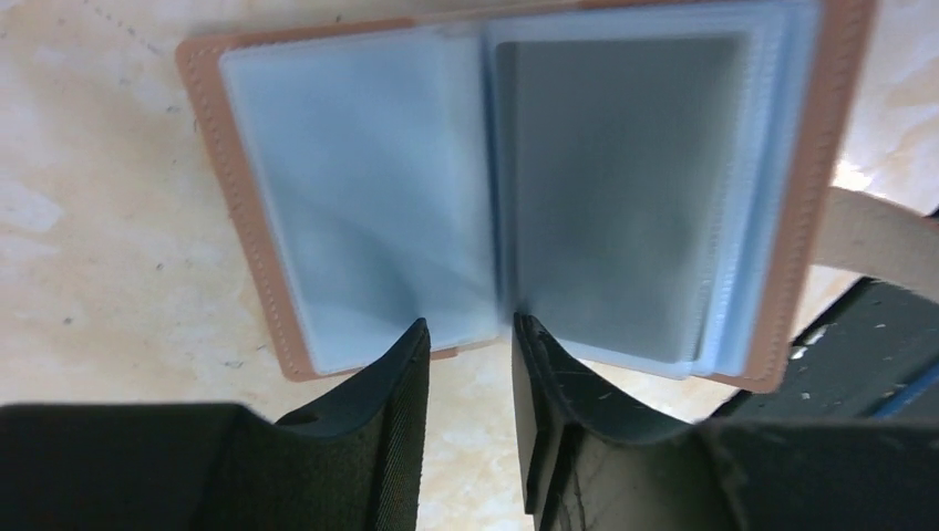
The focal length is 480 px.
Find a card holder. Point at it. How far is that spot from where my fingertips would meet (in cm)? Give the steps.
Where the fingertips would meet: at (477, 327), depth ≈ 14.9 cm
Card holder: at (556, 163), depth ≈ 12.1 cm
Forward = object depth - fingertip depth = 12.1 - 14.9 = -2.8 cm
Right of the fingertips ≈ 2.0 cm
Down from the fingertips ≈ -4.5 cm
Distance = sqrt(forward^2 + right^2 + down^2) = sqrt((-2.8)^2 + 2.0^2 + (-4.5)^2) = 5.7 cm
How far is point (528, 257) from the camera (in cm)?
13.9
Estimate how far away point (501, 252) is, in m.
0.146
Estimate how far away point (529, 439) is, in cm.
11.3
